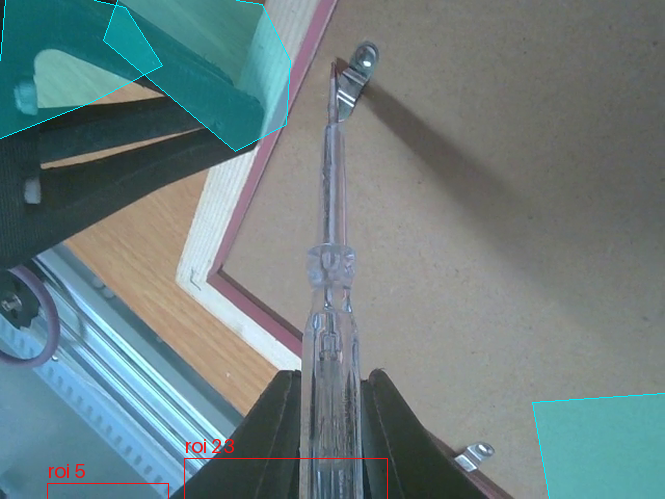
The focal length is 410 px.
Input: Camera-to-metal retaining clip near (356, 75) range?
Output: It's 12.0 cm away.
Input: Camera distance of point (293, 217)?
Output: The depth is 15.1 cm.
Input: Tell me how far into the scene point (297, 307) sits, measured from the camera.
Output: 16.8 cm, roughly.
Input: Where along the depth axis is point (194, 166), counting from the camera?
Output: Somewhere near 12.0 cm.
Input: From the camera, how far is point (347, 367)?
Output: Somewhere near 8.5 cm.
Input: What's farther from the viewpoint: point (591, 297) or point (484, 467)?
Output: Point (484, 467) sits farther back.
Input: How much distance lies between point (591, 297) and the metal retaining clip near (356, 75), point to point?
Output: Approximately 9.4 cm.
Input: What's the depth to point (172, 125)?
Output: The depth is 13.6 cm.
